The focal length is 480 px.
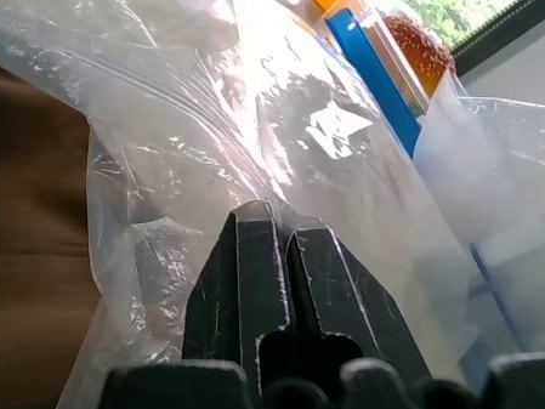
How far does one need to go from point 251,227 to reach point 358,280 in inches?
0.79

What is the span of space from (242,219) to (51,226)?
0.184ft

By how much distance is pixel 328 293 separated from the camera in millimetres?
71

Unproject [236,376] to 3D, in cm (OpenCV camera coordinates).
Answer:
(-0.5, 2.2, 6.0)

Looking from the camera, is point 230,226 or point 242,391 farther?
point 230,226

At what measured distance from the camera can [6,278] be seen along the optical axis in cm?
10.5

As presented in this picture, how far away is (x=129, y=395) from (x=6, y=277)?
6.7cm

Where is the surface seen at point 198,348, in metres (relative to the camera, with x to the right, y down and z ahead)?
(-0.010, 0.019, 0.062)

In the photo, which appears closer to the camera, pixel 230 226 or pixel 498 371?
pixel 498 371

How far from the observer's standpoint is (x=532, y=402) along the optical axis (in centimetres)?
5.2

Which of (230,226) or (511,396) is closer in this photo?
(511,396)

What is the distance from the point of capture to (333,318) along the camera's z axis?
6.7 centimetres

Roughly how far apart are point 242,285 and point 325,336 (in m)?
0.014

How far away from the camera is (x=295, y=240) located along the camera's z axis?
0.270 ft

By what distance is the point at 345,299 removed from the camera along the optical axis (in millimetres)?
71

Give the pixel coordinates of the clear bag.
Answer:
(256, 119)

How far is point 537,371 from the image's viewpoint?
56 millimetres

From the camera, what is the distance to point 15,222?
0.110 m
